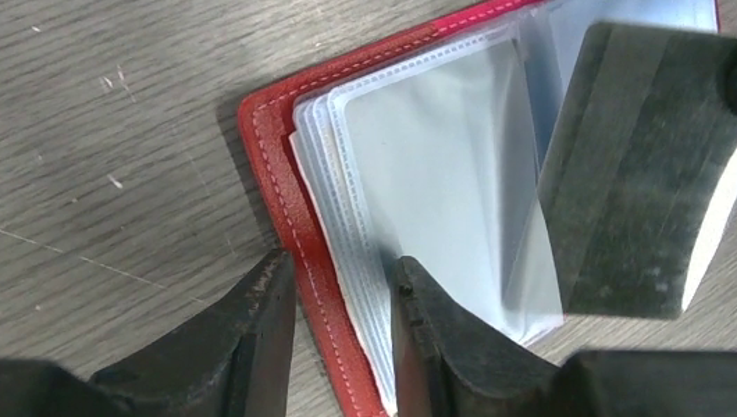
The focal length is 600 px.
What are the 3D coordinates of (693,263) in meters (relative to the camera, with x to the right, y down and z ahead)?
(0.086, 0.015, 0.162)

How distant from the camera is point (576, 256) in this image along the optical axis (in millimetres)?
163

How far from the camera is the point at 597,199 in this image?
15.3cm

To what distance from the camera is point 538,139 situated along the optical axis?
169 millimetres

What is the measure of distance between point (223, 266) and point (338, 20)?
0.067 m

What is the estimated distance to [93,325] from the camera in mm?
139

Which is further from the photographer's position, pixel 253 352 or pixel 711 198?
pixel 711 198

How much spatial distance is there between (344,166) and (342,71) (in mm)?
23

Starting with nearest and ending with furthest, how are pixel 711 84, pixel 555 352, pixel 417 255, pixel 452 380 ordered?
pixel 452 380 → pixel 711 84 → pixel 417 255 → pixel 555 352

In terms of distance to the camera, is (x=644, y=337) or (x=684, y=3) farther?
(x=644, y=337)

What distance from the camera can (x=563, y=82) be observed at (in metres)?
0.168

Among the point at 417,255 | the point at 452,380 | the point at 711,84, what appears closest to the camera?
the point at 452,380

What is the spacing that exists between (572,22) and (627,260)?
0.066 metres

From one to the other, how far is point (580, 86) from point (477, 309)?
2.72 inches

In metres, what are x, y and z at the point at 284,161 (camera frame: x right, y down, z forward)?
(-0.020, -0.011, 0.143)

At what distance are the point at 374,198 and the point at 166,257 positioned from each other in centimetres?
5.2

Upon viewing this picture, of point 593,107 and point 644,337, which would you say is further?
point 644,337

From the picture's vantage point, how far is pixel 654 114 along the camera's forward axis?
140mm

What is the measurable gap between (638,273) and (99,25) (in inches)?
5.76

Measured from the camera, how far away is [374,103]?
0.474 feet

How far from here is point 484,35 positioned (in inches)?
6.09

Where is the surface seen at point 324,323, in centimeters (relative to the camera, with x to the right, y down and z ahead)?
(-1.2, 3.0, 15.9)

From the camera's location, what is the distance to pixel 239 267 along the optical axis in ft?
0.495
